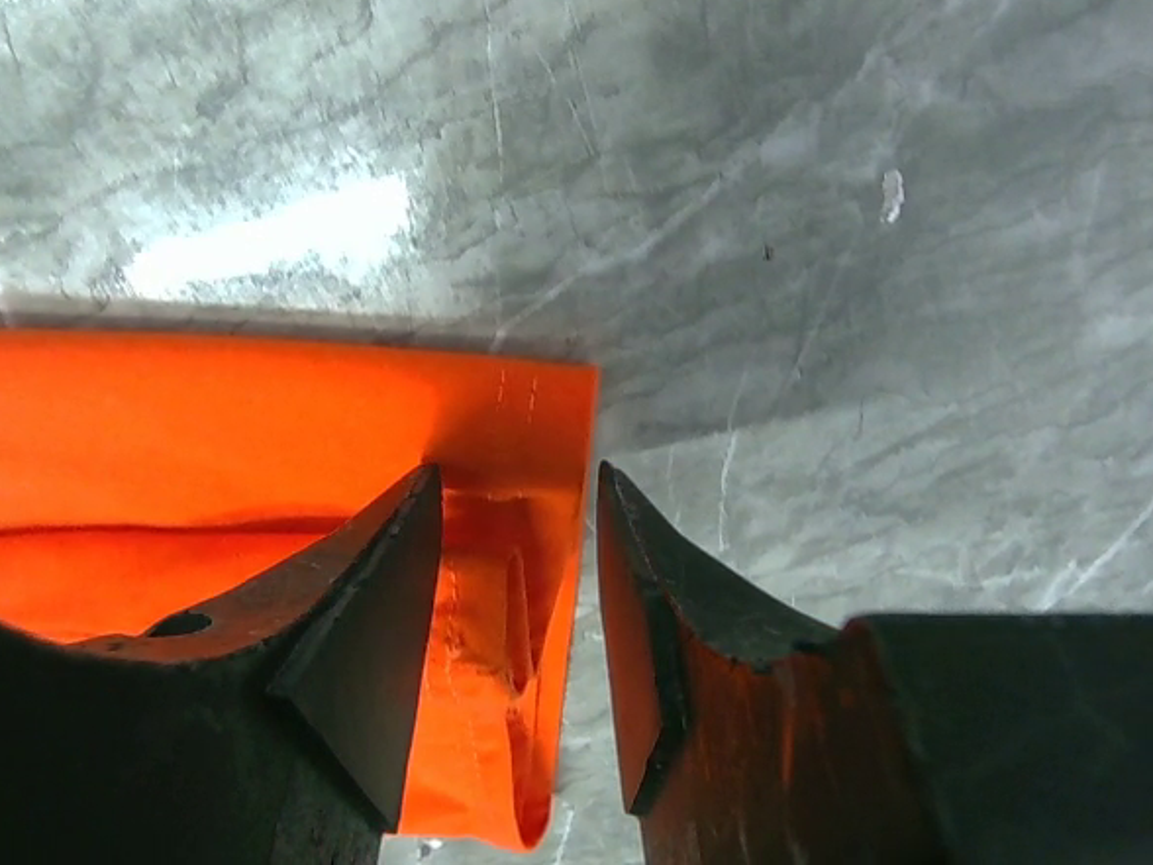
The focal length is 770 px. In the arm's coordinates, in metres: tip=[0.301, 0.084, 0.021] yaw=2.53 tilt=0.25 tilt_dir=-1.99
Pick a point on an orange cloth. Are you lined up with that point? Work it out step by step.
Orange cloth: pixel (99, 481)
Going straight down, the gripper lands at: (517, 471)
Error right in the picture ≈ -0.089 m
Error up in the picture ≈ -0.006 m
Picture right, in the arm's axes = (cos(yaw), sin(yaw)) = (cos(2.53), sin(2.53)) = (-0.819, 0.574)
Picture up, in the arm's axes = (-sin(yaw), cos(yaw)) = (-0.574, -0.819)
Move = error right × picture right + error up × picture up = -0.089 × (-0.819, 0.574) + (-0.006) × (-0.574, -0.819) = (0.076, -0.046) m
Target = tip + move = (0.301, 0.084) + (0.076, -0.046) = (0.377, 0.038) m
Length of the move = √(0.076² + (-0.046)²) = 0.089 m
Lined up (within 0.02 m)? 0.089 ≥ 0.02, so no
